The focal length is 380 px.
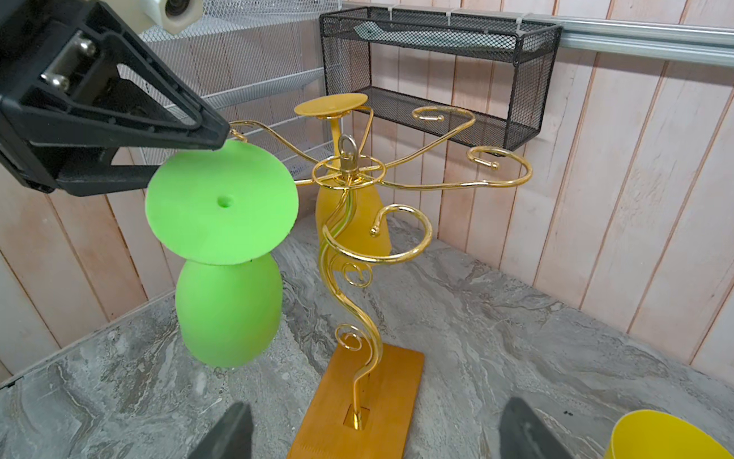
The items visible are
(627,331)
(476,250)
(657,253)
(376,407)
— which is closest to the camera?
(376,407)

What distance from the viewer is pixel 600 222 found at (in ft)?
1.840

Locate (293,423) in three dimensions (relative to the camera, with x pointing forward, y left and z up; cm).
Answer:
(48.5, 9.0, -22.1)

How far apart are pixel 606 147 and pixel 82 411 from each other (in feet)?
2.530

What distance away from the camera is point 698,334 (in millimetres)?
525

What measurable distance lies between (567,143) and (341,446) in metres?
0.490

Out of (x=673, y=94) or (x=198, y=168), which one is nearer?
(x=198, y=168)

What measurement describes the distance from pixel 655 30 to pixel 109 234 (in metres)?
0.813

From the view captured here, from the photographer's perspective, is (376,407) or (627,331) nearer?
(376,407)

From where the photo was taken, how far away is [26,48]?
0.559ft

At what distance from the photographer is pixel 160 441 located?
1.554 ft

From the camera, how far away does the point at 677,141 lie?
45.9cm

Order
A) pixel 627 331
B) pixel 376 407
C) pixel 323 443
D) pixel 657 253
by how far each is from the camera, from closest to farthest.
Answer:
pixel 323 443
pixel 376 407
pixel 657 253
pixel 627 331

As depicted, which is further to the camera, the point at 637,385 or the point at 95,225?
the point at 95,225

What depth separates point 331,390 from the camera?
0.494 metres

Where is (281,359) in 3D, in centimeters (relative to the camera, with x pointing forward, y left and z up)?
(55.9, 12.2, -17.2)

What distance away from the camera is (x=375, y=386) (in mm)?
496

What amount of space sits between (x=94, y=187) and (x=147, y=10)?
0.328 ft

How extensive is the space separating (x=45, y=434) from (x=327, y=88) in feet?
1.942

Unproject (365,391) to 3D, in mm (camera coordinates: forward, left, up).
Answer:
(490, 3, -189)

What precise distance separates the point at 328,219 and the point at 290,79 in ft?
1.224

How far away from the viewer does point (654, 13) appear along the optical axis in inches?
16.80

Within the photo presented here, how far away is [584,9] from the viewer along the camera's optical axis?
18.66 inches
